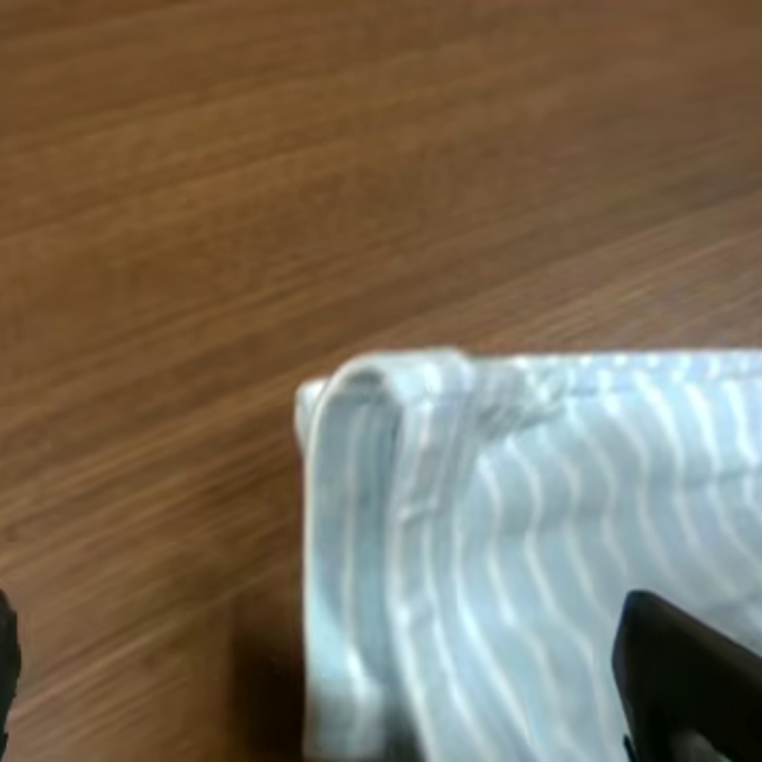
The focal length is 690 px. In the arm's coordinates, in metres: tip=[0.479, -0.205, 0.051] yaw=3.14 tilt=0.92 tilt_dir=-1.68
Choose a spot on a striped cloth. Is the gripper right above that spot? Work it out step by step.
Striped cloth: pixel (756, 483)
Spot straight below the gripper: (279, 659)
Offset right in the picture: about 0.129 m
Offset up in the picture: about 0.046 m
Picture right, in the arm's axes = (cos(yaw), sin(yaw)) = (cos(3.14), sin(3.14)) = (-1.000, 0.002)
Picture up, in the arm's axes = (-sin(yaw), cos(yaw)) = (-0.002, -1.000)
Move = offset right * picture right + offset up * picture up = 0.129 * (-1.000, 0.002) + 0.046 * (-0.002, -1.000) = (-0.129, -0.046) m
Target = tip + move = (0.479, -0.205) + (-0.129, -0.046) = (0.350, -0.251) m
Distance to move = sqrt((-0.129)^2 + (-0.046)^2) = 0.137 m
Lined up (within 0.02 m)? 0.137 >= 0.02, so no
